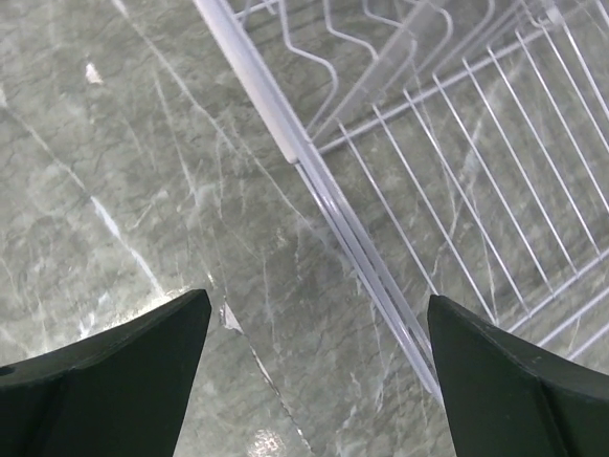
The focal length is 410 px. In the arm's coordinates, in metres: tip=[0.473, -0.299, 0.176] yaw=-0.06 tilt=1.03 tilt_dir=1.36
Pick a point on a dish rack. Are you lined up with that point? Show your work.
Dish rack: pixel (475, 143)
Going straight down, the gripper lands at: (274, 304)
Offset right in the picture ≈ 0.165 m
Offset up in the picture ≈ 0.138 m
Picture right, in the arm's axes = (cos(yaw), sin(yaw)) = (cos(-0.06), sin(-0.06)) = (0.998, -0.060)
Picture up, in the arm's axes = (-sin(yaw), cos(yaw)) = (0.060, 0.998)
Move = offset right × picture right + offset up × picture up = 0.165 × (0.998, -0.060) + 0.138 × (0.060, 0.998) = (0.173, 0.128) m
Goal = tip + move = (0.473, -0.299) + (0.173, 0.128) = (0.646, -0.171) m
Length of the move = √(0.173² + 0.128²) = 0.215 m
Lined up (within 0.02 m)? 0.215 ≥ 0.02, so no
